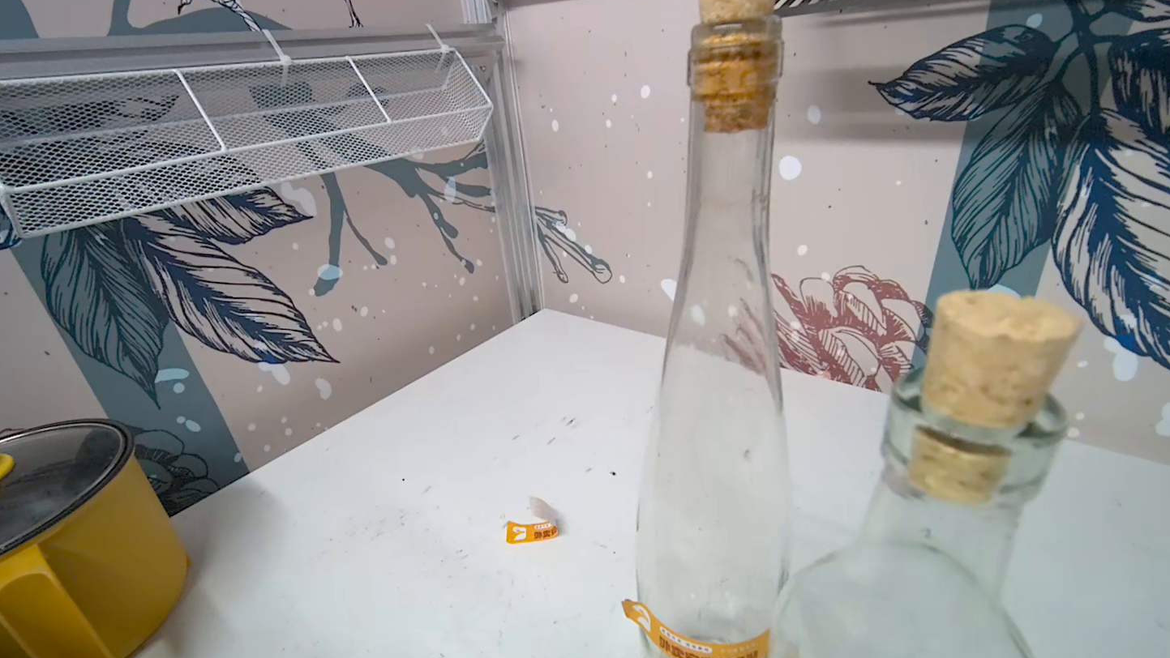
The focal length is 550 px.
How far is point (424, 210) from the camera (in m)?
0.73
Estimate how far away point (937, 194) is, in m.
0.51
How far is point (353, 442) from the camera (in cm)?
59.6
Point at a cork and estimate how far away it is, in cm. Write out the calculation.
Pixel: (737, 46)
Edge pixels: (691, 59), (781, 59)
Size in pixels = 781 − 691 = 90 px
Physical size ≈ 2.7 cm
Distance = focal length × physical size ÷ size in pixels = 550 × 2.7 ÷ 90 = 16.5 cm
